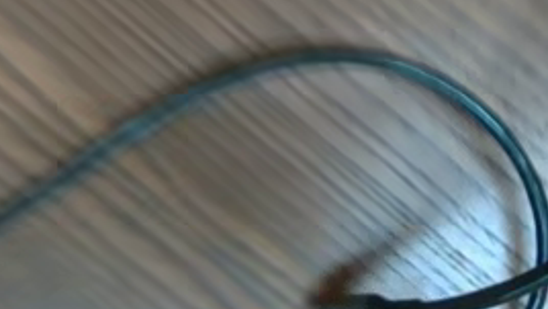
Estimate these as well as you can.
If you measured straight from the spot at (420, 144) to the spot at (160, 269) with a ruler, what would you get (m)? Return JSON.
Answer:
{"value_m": 0.088}
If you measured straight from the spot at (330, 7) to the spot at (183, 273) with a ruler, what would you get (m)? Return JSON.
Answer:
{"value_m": 0.091}
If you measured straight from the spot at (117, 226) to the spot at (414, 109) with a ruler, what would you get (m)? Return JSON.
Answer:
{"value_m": 0.096}
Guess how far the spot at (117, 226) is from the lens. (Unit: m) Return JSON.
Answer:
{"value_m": 0.203}
